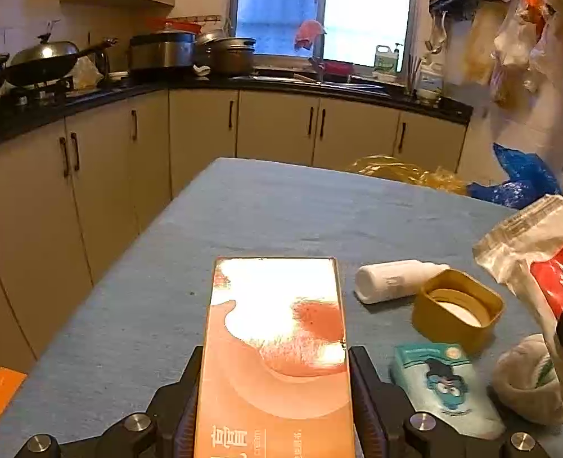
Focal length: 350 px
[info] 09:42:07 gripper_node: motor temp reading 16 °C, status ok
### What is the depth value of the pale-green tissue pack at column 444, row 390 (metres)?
approx. 0.165 m

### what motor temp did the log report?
16 °C

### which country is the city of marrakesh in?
marrakesh is in morocco.

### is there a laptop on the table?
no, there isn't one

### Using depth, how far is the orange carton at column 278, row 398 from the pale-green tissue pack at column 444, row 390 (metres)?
approx. 0.127 m

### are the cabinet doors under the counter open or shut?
they're shut

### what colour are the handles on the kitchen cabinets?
the cabinet handles are black.

